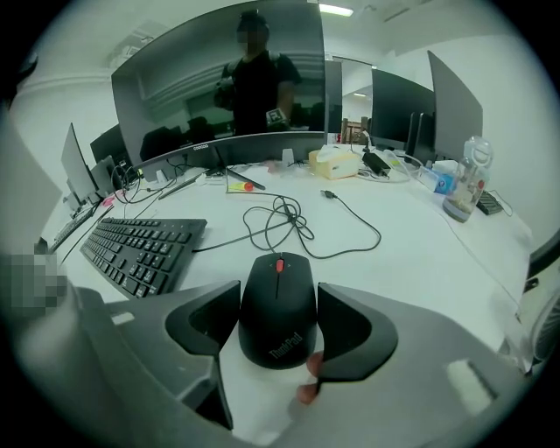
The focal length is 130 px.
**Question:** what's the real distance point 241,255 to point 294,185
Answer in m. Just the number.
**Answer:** 0.207

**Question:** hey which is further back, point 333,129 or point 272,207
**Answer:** point 333,129

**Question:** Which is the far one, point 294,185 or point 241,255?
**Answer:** point 294,185

